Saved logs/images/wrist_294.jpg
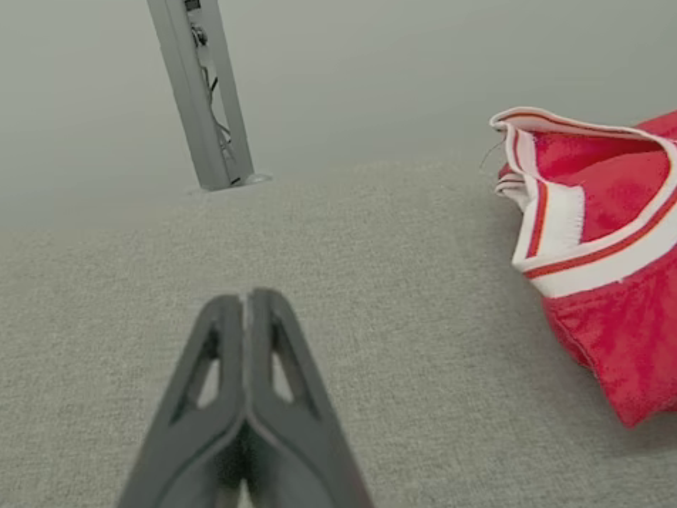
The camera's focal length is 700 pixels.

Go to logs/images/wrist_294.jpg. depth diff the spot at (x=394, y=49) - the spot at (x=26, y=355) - 409 mm
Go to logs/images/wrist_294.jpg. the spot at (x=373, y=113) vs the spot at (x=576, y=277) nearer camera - The spot at (x=576, y=277)
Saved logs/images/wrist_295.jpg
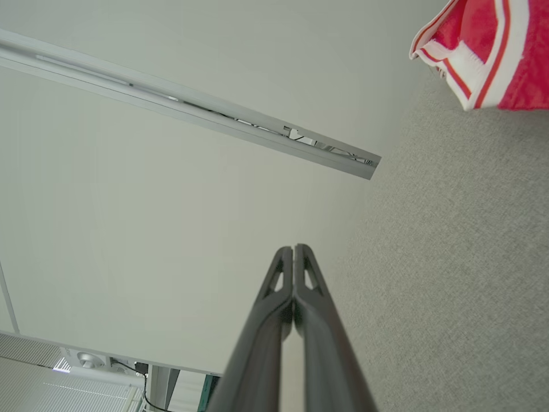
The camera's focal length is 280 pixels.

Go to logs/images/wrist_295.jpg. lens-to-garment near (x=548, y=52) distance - 134 mm
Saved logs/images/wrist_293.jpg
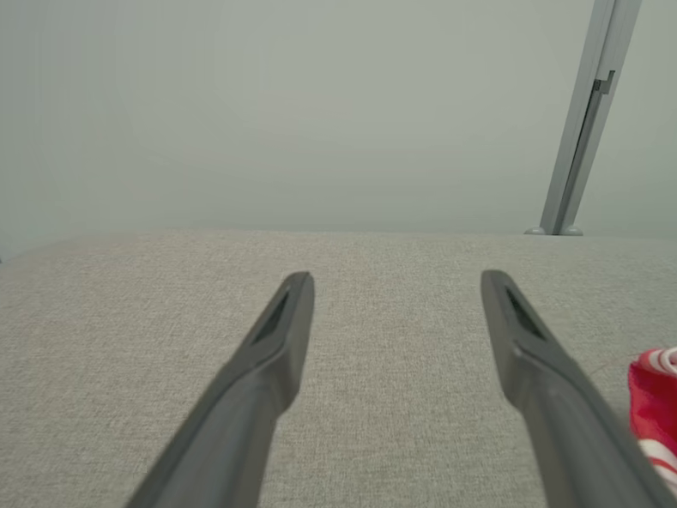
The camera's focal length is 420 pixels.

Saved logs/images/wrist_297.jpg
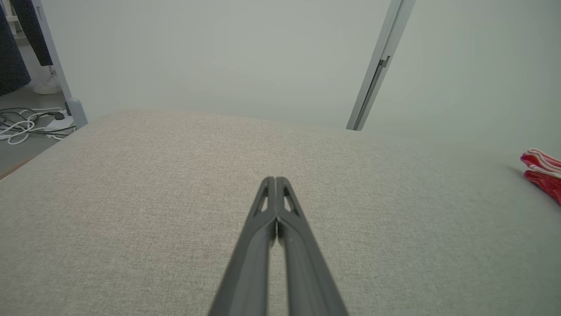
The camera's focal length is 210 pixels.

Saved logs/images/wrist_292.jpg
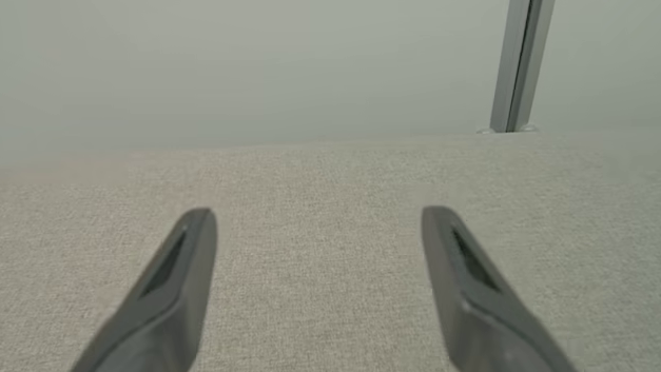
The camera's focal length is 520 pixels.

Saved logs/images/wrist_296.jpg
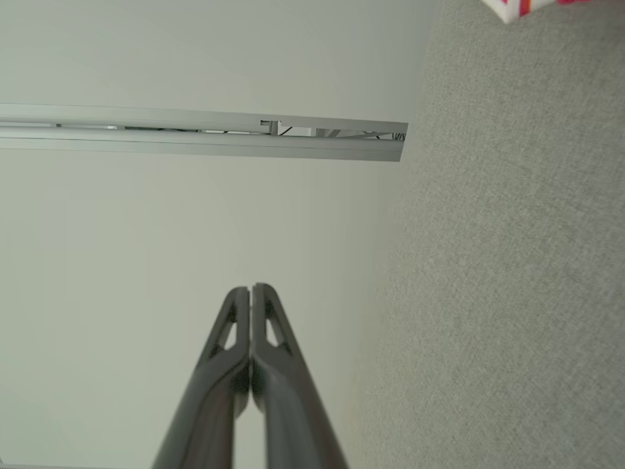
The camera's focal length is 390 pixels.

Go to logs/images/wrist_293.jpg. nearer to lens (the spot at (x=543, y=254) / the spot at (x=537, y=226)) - The spot at (x=543, y=254)
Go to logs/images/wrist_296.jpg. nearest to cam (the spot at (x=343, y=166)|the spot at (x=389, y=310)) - The spot at (x=389, y=310)
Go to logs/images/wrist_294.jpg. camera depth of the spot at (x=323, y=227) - 425 mm
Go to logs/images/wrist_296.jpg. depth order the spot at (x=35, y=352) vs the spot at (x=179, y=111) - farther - The spot at (x=35, y=352)
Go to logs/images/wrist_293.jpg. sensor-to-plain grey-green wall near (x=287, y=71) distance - 614 mm
